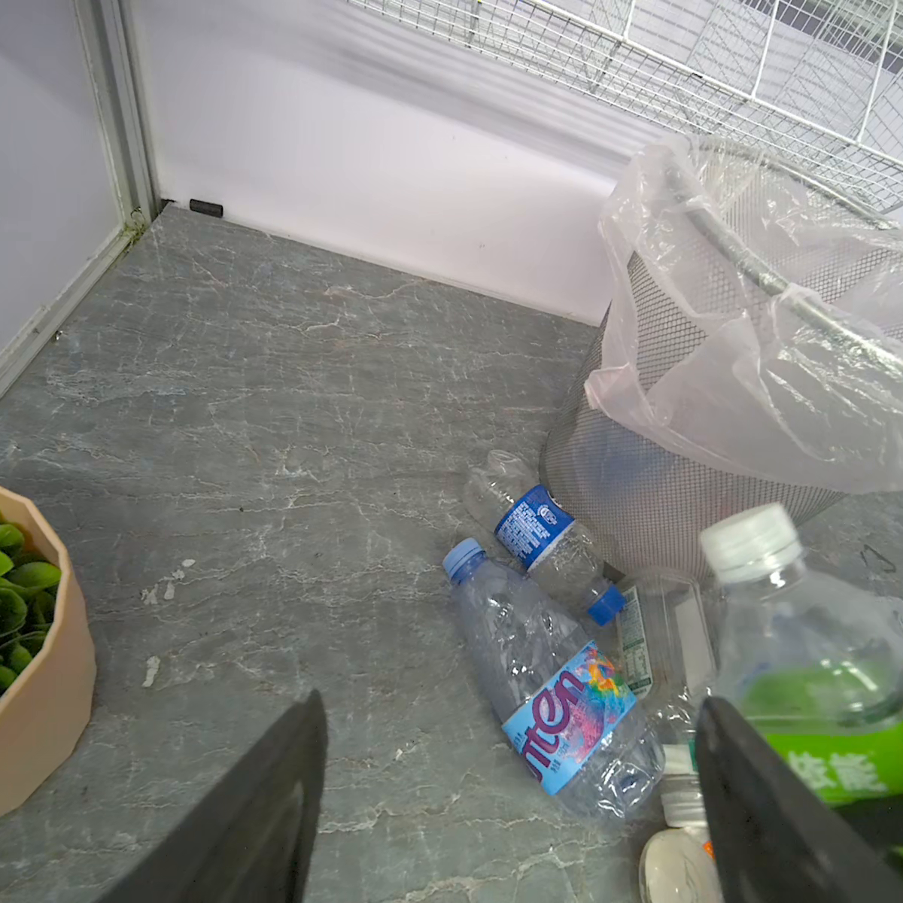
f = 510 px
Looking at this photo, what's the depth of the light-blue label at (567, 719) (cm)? 32.3 centimeters or so.
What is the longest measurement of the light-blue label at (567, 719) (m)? Estimated 0.085 meters.
